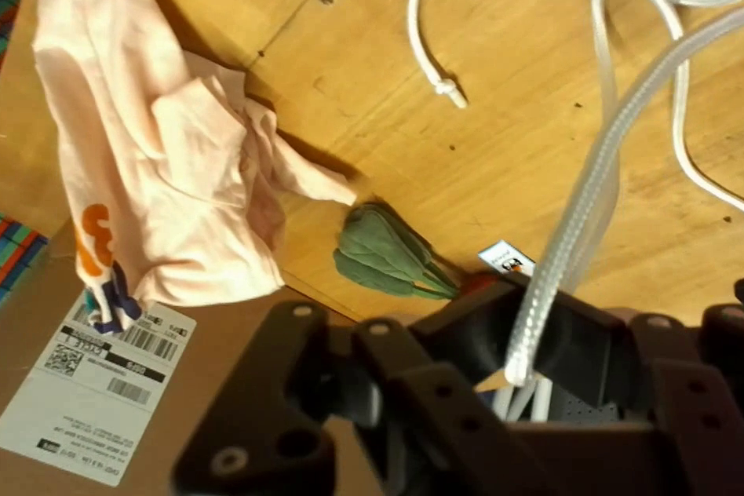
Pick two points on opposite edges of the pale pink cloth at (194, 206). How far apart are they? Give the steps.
Actual size ≈ 22.1 cm
Edges: (36, 65), (281, 285)
Size in the image = √((281 − 36)² + (285 − 65)²) = 329 px
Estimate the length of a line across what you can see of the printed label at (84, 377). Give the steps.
Actual size ≈ 10.1 cm
Edges: (40, 356), (153, 411)
Size in the image = √((153 − 40)² + (411 − 356)²) = 126 px
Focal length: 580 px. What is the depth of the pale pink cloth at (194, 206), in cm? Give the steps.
Depth = focal length × actual size / size in the image = 580 × 22.1 / 329 = 39.0 cm
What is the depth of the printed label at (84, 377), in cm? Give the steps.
Depth = focal length × actual size / size in the image = 580 × 10.1 / 126 = 46.5 cm
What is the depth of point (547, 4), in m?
0.315
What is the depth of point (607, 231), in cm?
44.4
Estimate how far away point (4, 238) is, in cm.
88.5
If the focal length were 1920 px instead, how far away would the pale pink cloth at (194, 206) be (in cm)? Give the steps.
Depth = focal length × actual size / size in the image = 1920 × 22.1 / 329 = 129.0 cm
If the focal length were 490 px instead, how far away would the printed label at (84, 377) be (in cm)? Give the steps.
Depth = focal length × actual size / size in the image = 490 × 10.1 / 126 = 39.3 cm
